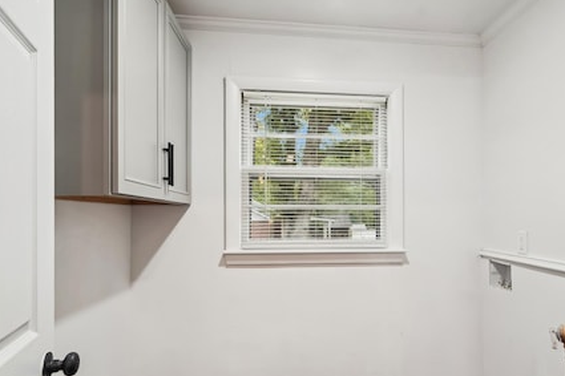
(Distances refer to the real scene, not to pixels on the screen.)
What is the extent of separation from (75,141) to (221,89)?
0.99 meters

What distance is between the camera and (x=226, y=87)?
213cm

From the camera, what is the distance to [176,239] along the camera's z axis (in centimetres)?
209

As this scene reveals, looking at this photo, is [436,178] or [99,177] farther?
[436,178]

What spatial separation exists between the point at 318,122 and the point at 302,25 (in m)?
0.57

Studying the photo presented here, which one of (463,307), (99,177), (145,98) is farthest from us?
(463,307)

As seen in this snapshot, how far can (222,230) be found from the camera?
6.86 feet

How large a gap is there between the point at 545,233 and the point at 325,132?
4.38 feet

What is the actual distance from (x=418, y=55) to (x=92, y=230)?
2.03 meters

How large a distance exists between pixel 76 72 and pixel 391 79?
63.2 inches

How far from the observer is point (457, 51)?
2.10 meters

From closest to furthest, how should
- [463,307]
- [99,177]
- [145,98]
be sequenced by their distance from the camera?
[99,177], [145,98], [463,307]

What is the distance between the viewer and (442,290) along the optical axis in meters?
1.99

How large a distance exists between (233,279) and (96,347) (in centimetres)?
71

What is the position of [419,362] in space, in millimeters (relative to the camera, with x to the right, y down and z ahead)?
(849, 1075, 1947)

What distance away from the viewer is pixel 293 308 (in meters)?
2.03

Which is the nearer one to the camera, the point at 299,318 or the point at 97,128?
the point at 97,128

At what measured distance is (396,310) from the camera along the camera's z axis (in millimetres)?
1992

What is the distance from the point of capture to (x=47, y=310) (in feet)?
2.88

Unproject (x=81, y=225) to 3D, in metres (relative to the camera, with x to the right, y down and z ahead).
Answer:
(-0.84, 0.17, 1.63)

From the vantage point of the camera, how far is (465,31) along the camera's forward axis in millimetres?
2054

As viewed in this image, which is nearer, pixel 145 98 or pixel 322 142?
pixel 145 98

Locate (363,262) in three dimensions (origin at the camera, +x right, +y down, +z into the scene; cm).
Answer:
(51, 46, 203)
